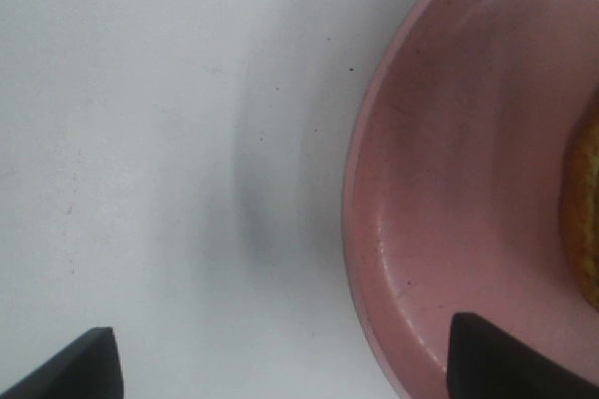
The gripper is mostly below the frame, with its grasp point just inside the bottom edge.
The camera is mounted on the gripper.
1. How far away from the fingertips is the pink plate at column 427, row 233?
(a) 9.6 centimeters
(b) 5.8 centimeters
(a)
2. Does reaching the burger at column 586, row 208 mean moving the hand left or right?
(a) left
(b) right
(b)
3. Homework: in the wrist camera image, how far above or below the gripper axis is the burger at column 586, row 208?
(a) 2.3 centimeters down
(b) 2.3 centimeters up
(b)
4. Going 3.4 centimeters along the direction the fingers point: short of the burger at column 586, row 208 still?
(a) Yes
(b) No
(a)
